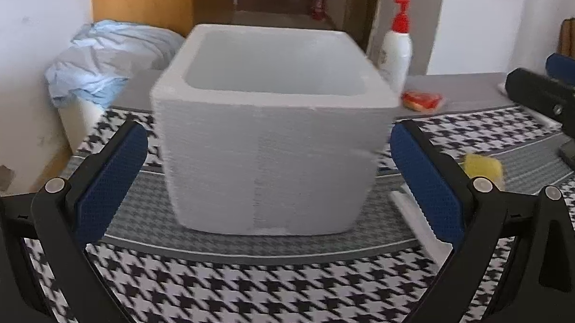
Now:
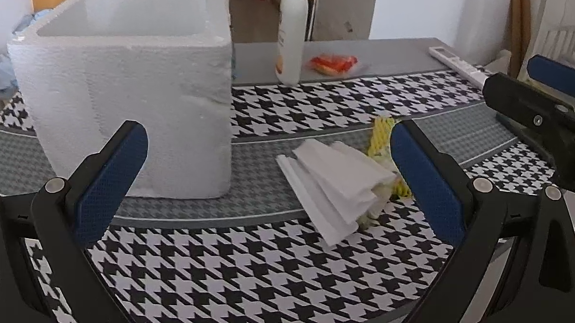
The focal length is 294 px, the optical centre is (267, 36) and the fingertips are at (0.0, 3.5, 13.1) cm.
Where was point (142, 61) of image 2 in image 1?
[323, 121]
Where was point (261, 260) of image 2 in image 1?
[384, 286]
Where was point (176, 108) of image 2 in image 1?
[343, 160]
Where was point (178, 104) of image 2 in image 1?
[346, 157]
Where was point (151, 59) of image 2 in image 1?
[331, 119]
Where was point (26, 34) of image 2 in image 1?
[168, 79]
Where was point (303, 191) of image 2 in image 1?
[416, 223]
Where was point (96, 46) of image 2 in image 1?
[278, 106]
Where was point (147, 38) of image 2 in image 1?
[324, 97]
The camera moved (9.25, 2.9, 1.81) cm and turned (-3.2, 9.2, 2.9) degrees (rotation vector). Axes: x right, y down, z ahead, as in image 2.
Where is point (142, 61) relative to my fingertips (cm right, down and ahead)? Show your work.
In image 1: (323, 121)
Lens distortion: too large to triangulate
Depth: about 18.2 cm
Right of the camera: about -8.3 cm
Down from the camera: about 1.7 cm
From the fingertips = (right, down, depth) - fingertips = (-8.3, 1.7, 18.2) - (0.0, 3.5, 13.1) = (-8.3, -1.8, 5.1) cm
Is that point where the fingertips would close? no
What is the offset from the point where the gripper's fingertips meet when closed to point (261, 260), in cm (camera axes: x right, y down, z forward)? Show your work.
In image 1: (384, 286)
Lens distortion: too large to triangulate
Depth: about 18.8 cm
Right of the camera: about -0.5 cm
Down from the camera: about 18.3 cm
From the fingertips = (right, down, depth) - fingertips = (-0.5, 18.3, 18.8) - (0.0, 3.5, 13.1) = (-0.5, 14.8, 5.7) cm
Is that point where the fingertips would close? no
